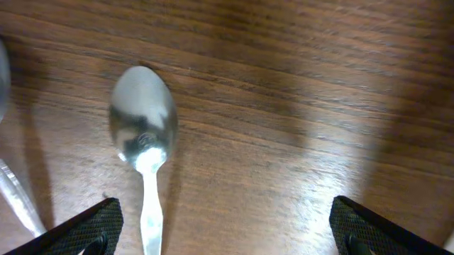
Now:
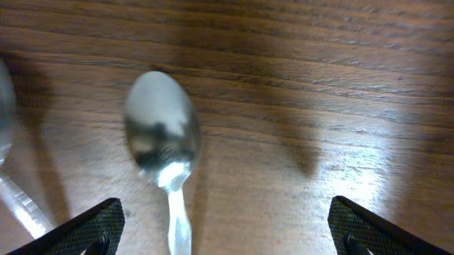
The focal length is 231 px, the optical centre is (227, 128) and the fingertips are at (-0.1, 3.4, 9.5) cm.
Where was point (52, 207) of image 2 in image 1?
[33, 184]
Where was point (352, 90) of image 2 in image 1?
[314, 100]
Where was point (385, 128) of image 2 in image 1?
[342, 137]
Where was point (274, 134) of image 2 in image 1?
[245, 133]
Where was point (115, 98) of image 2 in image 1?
[103, 87]
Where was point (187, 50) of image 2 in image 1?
[172, 51]
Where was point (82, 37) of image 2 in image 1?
[79, 29]
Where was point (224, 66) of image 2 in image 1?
[204, 68]
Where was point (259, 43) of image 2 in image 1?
[236, 51]
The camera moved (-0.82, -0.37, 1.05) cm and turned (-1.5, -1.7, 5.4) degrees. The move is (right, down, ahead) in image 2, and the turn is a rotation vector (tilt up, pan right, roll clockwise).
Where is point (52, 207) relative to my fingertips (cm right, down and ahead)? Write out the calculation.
Same point in image 1: (33, 184)
Lens distortion: small
With the camera's turn undone = (33, 184) rotated by (1.5, 1.7, -5.4) degrees = (51, 194)
Disparity in y = 194 - 207 = -13 px
Pixels from centre = 194 - 128 = 66 px
Depth = (focal length × move down - pixels from centre × move ahead) / disparity = (231 × (-0.37) - 66 × 1.05) / (-13) = (-85.47 - 69.3) / (-13) = -154.77 / (-13) = 11.9 cm
Right of the camera ≈ -9.2 cm
Down from the camera ≈ 4.2 cm
From the fingertips = (right, down, depth) - fingertips = (-9.2, 4.2, 11.9) - (-0.1, 3.4, 9.5) = (-9.1, 0.8, 2.4) cm
If I closed now, would that point be between the fingertips? no
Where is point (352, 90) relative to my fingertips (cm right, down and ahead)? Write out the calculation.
Same point in image 1: (314, 100)
Lens distortion: small
With the camera's turn undone = (314, 100) rotated by (1.5, 1.7, -5.4) degrees = (319, 85)
Disparity in x = 319 - 352 = -33 px
Pixels from centre = 319 - 227 = 92 px
Depth = (focal length × move right - pixels from centre × move ahead) / disparity = (231 × (-0.82) - 92 × 1.05) / (-33) = (-189.42 - 96.6) / (-33) = -286.02 / (-33) = 8.7 cm
Right of the camera = (x - centre x) × depth / focal length = (352 - 227) × 8.7 / 231 = 4.7 cm
Down from the camera = (y - centre y) × depth / focal length = (90 - 128) × 8.7 / 231 = -1.4 cm
From the fingertips = (right, down, depth) - fingertips = (4.7, -1.4, 8.7) - (-0.1, 3.4, 9.5) = (4.8, -4.8, -0.8) cm
If I closed now, would that point be between the fingertips? no
